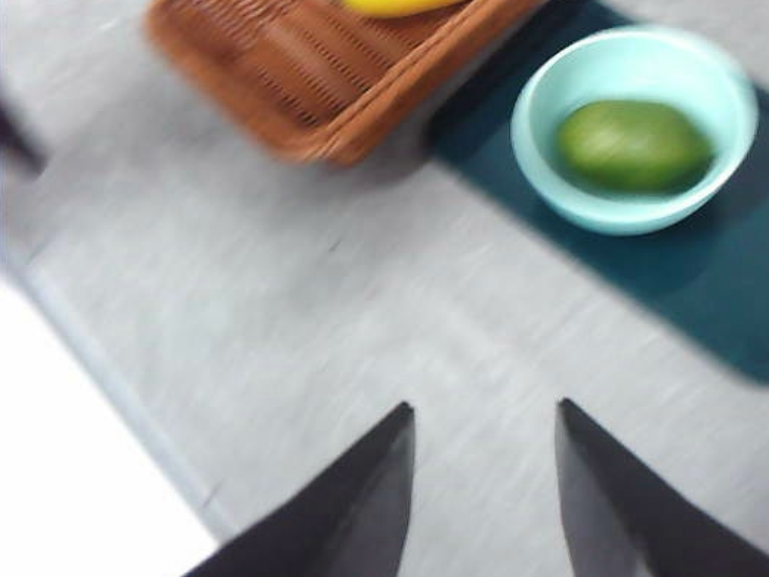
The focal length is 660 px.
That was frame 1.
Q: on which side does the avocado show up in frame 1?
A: right
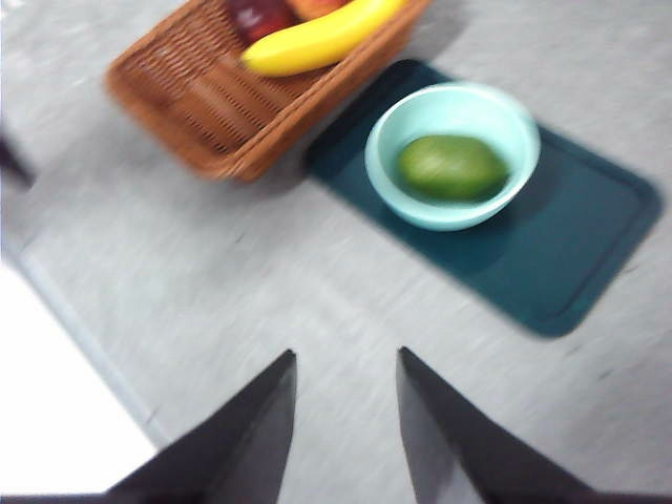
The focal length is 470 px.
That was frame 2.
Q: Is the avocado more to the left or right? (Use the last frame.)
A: right
